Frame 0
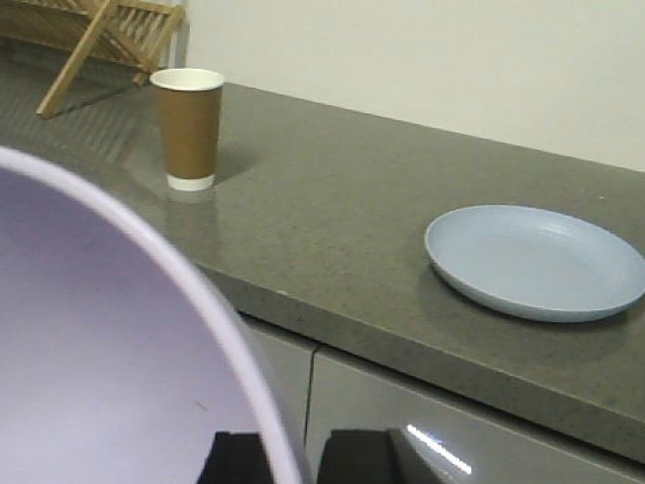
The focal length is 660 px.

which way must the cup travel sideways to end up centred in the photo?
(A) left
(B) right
B
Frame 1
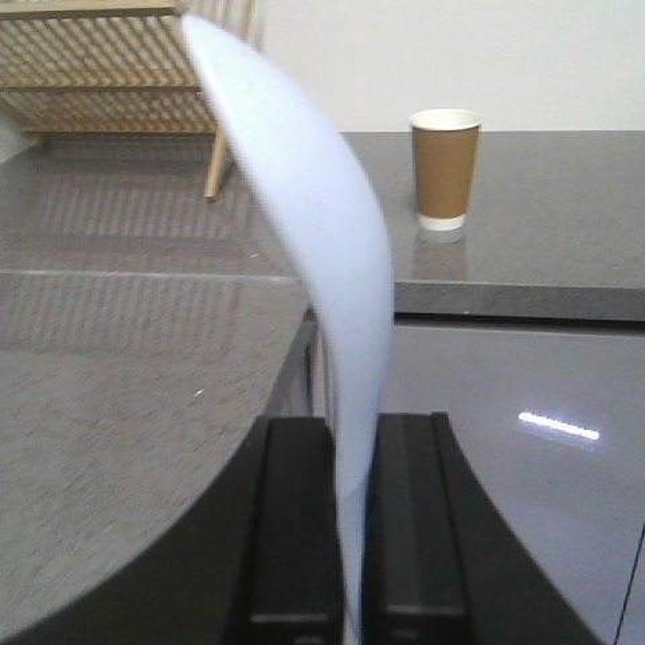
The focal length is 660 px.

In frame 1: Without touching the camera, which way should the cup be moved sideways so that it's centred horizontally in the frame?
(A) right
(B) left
B
